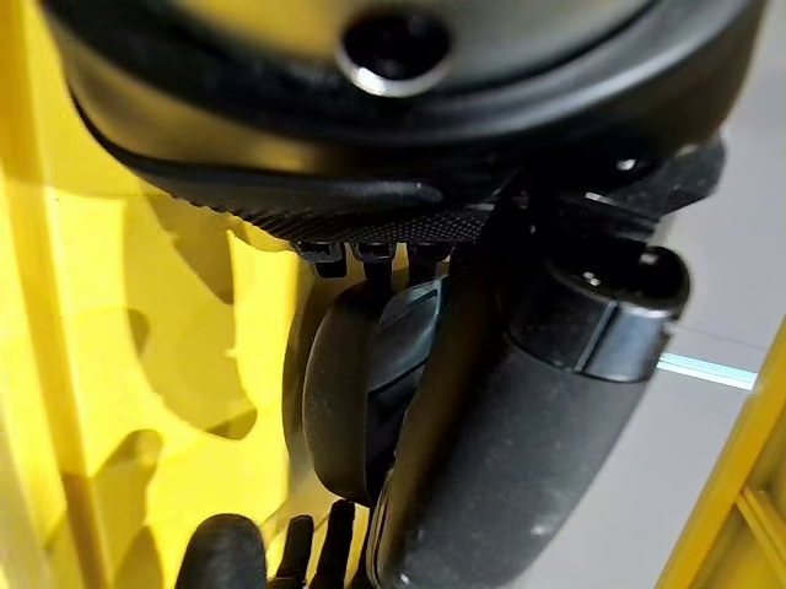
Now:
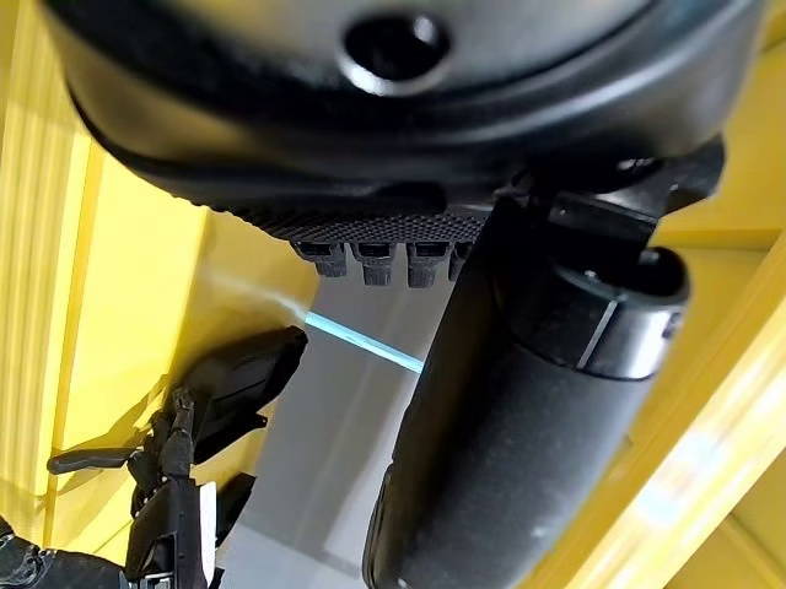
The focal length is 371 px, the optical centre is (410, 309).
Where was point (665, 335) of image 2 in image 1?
on the gripper
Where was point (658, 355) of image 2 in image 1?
on the gripper
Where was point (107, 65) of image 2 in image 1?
on the gripper
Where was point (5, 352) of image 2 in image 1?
out of view
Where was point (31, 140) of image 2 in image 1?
out of view
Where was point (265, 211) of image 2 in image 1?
on the gripper
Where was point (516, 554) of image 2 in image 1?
on the gripper
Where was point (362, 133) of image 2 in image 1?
on the gripper
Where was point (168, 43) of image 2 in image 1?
on the gripper
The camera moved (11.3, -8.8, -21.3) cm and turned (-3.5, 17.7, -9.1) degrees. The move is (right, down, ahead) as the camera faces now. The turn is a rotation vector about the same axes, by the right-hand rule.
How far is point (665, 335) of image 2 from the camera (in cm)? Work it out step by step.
Same point in image 1: it moves with the camera, so can't triangulate
Depth ~ 5.5 cm
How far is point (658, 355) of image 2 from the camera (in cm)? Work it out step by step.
Same point in image 1: it moves with the camera, so can't triangulate
Depth ~ 5.6 cm
